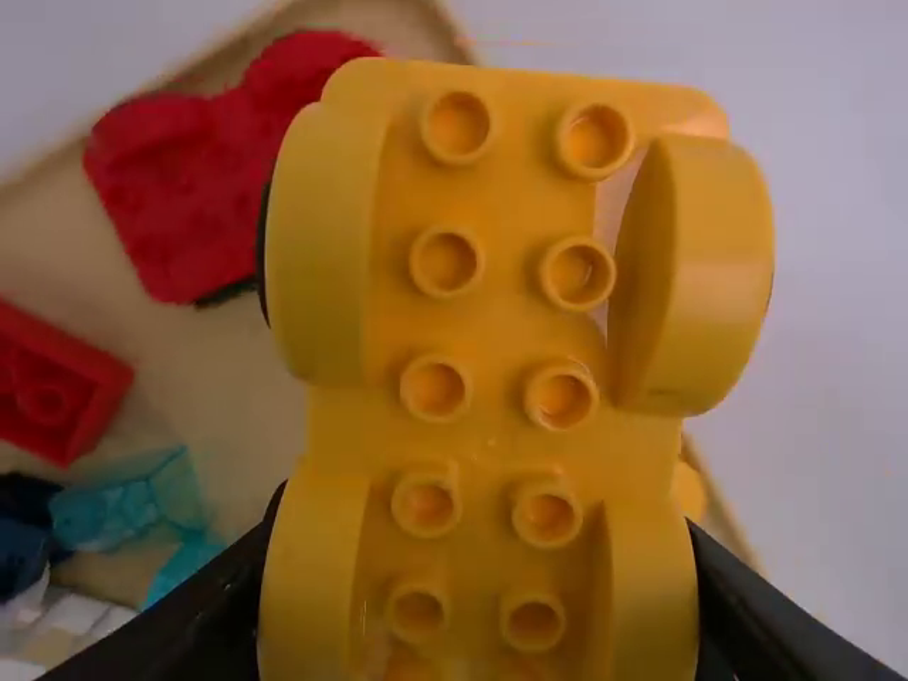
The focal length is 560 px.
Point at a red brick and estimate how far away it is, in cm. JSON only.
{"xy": [57, 385], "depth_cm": 17.0}
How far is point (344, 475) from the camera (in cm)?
7.3
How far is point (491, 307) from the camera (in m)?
0.069
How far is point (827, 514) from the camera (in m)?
0.230
